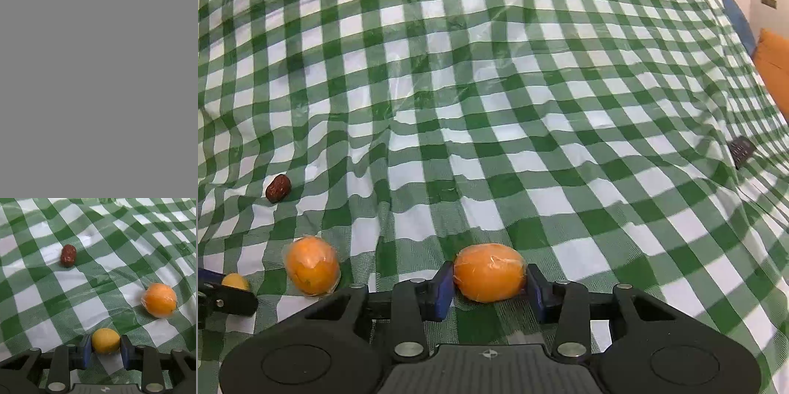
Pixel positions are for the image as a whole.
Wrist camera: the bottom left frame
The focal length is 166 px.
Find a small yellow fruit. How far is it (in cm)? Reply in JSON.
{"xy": [105, 342], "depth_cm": 13.7}
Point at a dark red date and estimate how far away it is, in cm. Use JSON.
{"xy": [68, 255], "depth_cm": 21.0}
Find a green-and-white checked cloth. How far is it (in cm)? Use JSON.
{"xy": [89, 216], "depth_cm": 24.8}
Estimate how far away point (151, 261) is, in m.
0.22
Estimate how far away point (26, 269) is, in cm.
20.5
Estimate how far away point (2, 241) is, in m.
0.22
